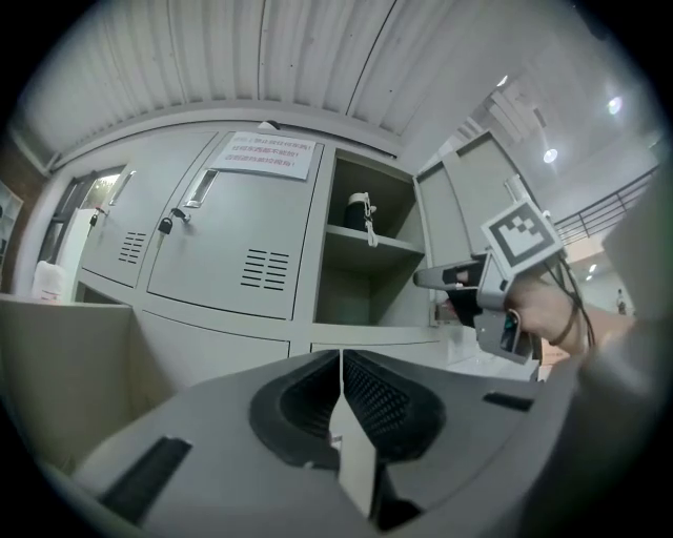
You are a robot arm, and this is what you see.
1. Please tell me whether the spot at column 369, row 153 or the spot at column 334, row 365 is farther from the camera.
The spot at column 369, row 153.
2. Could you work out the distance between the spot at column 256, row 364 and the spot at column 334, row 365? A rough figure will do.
16cm.
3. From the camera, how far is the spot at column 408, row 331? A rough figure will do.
27cm.
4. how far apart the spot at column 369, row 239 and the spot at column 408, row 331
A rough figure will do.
21cm.
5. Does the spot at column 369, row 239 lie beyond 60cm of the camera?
No.
